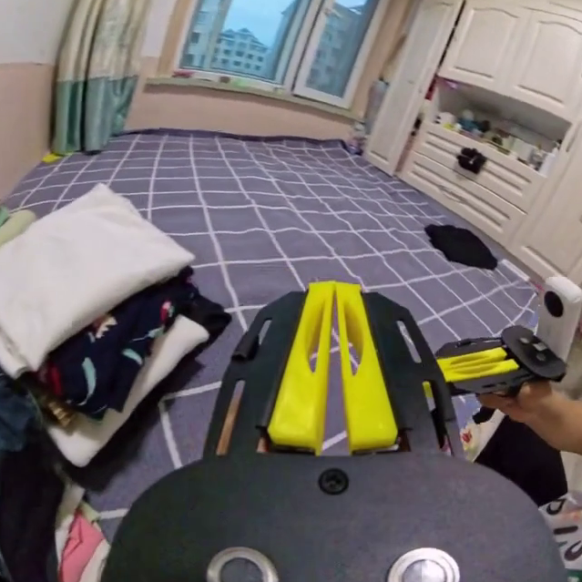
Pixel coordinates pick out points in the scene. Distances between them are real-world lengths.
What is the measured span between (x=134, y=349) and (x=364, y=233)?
3.467 ft

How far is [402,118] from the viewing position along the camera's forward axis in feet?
5.755

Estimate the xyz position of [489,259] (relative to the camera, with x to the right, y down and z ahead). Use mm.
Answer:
(1174, -188, 1218)

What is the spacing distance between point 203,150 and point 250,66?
1231mm

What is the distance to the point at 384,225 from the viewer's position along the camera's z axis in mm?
1266

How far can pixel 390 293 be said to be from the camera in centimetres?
82.8

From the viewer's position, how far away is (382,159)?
204.3 cm

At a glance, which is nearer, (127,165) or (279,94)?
(127,165)

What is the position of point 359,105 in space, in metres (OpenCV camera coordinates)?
(0.652, -1.977, 2.224)

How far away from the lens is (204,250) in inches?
29.47

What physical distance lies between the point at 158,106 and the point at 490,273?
266.7cm

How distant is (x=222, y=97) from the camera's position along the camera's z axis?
68.14 inches

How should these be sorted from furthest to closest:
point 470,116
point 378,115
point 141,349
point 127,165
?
1. point 378,115
2. point 470,116
3. point 127,165
4. point 141,349

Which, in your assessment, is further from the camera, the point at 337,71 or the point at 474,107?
the point at 337,71

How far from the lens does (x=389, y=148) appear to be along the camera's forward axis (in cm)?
195.4

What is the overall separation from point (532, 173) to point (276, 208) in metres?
1.594

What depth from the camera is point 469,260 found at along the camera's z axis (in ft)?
3.833

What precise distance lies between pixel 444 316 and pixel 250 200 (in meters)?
0.920

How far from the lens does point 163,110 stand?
1.647 metres

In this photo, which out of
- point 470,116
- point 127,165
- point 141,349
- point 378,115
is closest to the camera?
point 141,349

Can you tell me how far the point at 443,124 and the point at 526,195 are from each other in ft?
3.096

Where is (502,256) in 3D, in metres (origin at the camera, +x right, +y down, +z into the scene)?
(1.386, -0.227, 1.307)
